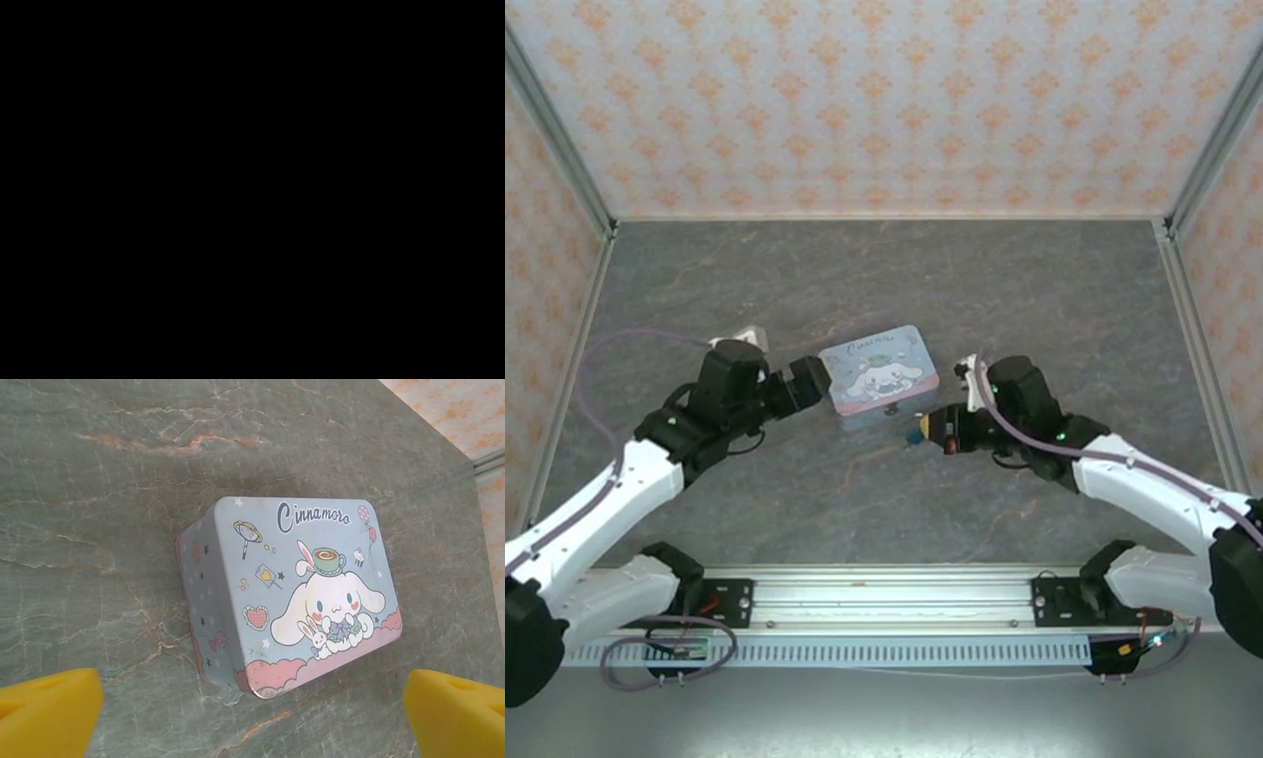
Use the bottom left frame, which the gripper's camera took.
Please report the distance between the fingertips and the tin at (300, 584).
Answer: Around 13.2 centimetres
